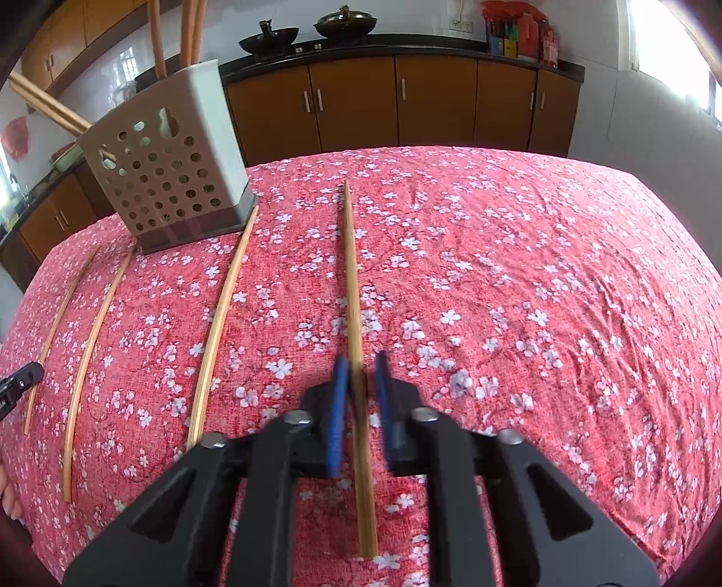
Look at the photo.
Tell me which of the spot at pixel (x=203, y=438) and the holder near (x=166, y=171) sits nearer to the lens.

the spot at pixel (x=203, y=438)

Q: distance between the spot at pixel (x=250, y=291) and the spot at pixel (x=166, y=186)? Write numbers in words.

twelve centimetres

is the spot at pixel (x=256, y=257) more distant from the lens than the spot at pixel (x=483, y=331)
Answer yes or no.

yes

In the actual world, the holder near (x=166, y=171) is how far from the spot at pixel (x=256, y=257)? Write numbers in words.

ten centimetres

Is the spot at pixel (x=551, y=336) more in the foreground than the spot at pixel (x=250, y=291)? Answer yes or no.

yes

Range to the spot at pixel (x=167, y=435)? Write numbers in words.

eleven centimetres

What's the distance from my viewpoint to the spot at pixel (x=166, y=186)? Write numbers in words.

seventeen centimetres

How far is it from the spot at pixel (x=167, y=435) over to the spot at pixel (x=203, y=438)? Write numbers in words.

eight centimetres

